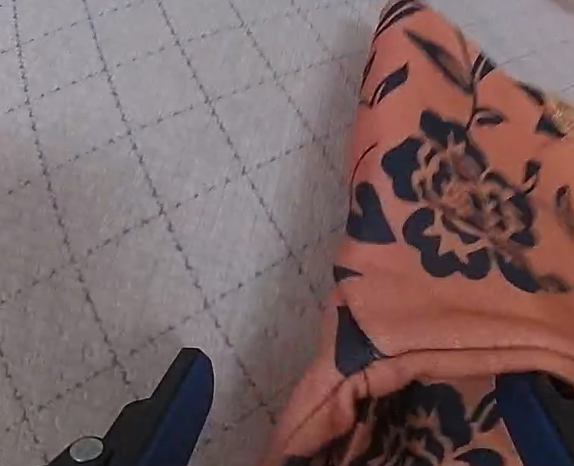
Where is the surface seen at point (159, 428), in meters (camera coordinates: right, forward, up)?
(-0.026, 0.084, -0.037)

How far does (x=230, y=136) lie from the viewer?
17.5 centimetres

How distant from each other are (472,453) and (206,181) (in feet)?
0.438

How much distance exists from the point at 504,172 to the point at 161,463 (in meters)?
0.164

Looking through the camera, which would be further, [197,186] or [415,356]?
[197,186]

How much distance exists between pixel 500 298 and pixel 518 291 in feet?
0.035

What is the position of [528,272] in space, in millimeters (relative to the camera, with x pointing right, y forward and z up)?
(87, 154, -14)

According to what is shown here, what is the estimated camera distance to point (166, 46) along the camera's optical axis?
0.185 metres

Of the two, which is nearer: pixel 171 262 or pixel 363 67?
pixel 171 262

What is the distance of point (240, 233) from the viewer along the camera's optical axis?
6.27 inches

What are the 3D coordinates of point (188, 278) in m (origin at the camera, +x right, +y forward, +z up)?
(-0.032, 0.147, -0.014)

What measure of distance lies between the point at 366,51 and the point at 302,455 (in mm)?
185

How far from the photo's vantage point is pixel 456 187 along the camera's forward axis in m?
0.158

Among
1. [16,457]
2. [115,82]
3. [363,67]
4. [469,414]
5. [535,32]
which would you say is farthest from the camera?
[535,32]

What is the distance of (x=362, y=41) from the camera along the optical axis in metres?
0.221

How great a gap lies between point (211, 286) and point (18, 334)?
0.065m

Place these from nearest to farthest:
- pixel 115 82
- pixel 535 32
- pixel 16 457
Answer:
1. pixel 16 457
2. pixel 115 82
3. pixel 535 32

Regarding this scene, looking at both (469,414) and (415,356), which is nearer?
(415,356)

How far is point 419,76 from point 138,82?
111mm

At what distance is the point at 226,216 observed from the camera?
160 mm

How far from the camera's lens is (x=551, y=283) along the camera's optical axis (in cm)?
15.8

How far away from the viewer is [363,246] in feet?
0.448

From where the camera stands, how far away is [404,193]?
0.147 meters
